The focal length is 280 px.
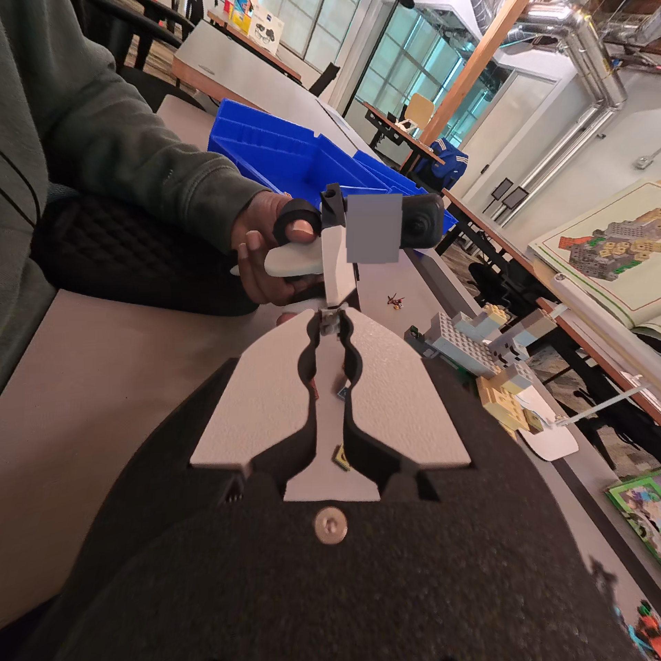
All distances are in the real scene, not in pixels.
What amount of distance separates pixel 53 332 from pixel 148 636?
0.726 ft

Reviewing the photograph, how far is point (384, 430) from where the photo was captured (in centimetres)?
7.1

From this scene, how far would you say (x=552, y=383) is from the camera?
8.926ft

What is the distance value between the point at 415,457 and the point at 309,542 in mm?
30

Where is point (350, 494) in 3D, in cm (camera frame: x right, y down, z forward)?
(1.6, 12.7, 21.5)

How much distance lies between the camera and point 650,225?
1.282 feet

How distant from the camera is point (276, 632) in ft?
0.127

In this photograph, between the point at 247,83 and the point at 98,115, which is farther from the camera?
the point at 247,83

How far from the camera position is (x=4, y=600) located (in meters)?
0.112

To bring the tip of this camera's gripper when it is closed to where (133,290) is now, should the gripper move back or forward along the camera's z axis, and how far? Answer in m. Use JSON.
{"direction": "forward", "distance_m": 0.078}

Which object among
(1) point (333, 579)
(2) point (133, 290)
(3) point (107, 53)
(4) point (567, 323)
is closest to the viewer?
(1) point (333, 579)

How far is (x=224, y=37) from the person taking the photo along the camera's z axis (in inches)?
50.65

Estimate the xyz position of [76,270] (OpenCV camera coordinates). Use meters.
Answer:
(-0.188, -0.044, 0.205)

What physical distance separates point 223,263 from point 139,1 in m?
1.560

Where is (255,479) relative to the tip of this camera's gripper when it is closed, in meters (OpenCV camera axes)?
(-0.016, 0.041, -0.085)

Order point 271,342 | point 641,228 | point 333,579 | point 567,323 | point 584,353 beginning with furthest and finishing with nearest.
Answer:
1. point 584,353
2. point 567,323
3. point 641,228
4. point 271,342
5. point 333,579

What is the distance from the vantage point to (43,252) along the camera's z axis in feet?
0.659

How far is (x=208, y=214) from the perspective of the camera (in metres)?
0.266

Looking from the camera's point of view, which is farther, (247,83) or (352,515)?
(247,83)

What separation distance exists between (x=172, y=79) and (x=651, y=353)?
12.257ft

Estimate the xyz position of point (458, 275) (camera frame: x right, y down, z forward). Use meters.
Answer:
(1.670, -0.720, 3.612)

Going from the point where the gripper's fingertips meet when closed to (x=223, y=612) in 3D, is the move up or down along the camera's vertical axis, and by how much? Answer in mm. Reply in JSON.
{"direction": "down", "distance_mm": 50}

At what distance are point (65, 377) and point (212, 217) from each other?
0.173 m

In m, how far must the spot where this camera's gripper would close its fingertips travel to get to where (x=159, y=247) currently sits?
0.209

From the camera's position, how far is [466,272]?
3.960 m

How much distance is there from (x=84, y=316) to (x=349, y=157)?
596mm
